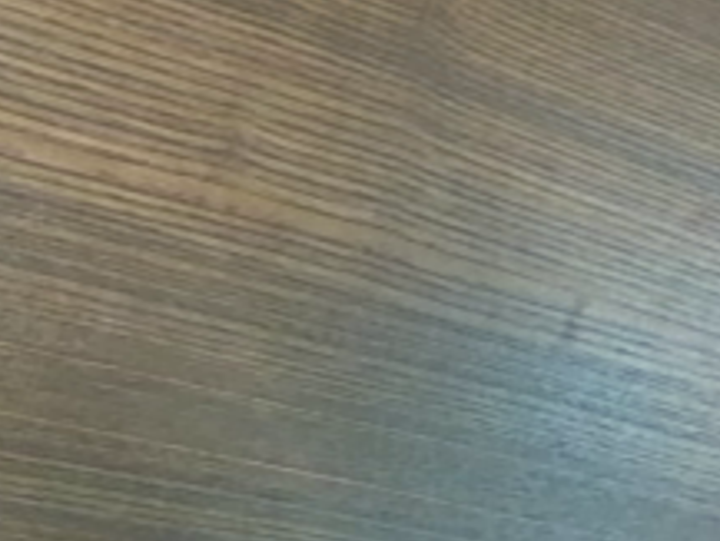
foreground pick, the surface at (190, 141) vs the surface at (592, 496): surface at (190, 141)
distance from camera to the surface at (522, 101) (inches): 11
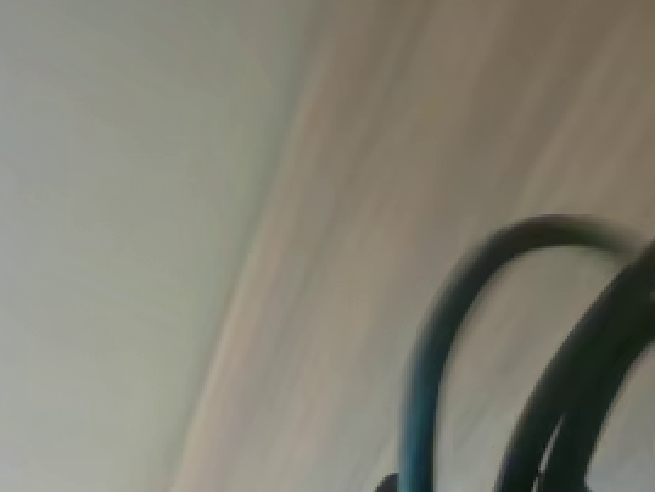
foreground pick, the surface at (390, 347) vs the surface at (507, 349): surface at (507, 349)
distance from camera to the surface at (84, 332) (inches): 23
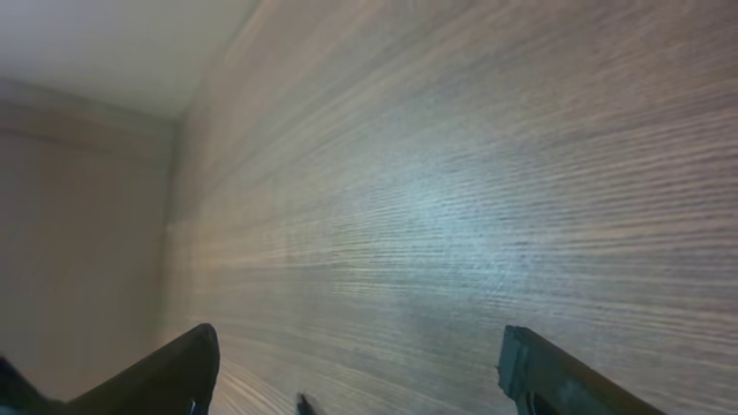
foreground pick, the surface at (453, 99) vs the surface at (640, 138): surface at (640, 138)
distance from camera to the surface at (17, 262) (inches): 29
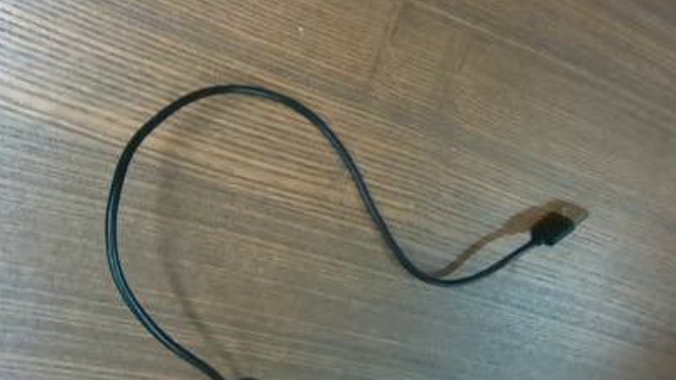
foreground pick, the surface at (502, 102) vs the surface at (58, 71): surface at (58, 71)
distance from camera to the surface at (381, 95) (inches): 10
